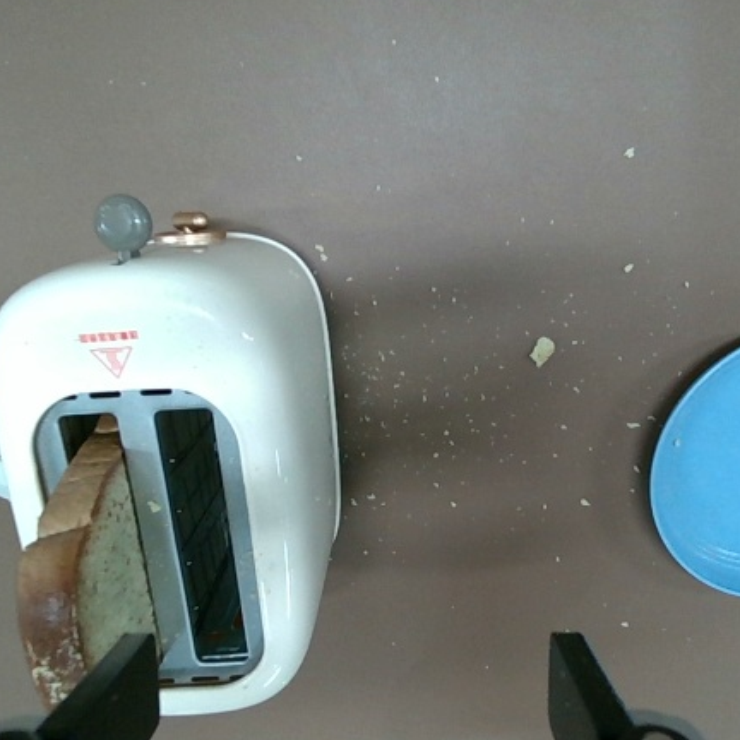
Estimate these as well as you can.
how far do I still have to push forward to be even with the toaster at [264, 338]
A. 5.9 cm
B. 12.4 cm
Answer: B
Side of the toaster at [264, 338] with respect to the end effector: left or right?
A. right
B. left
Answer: B
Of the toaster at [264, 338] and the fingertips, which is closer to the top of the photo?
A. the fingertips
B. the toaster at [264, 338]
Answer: B
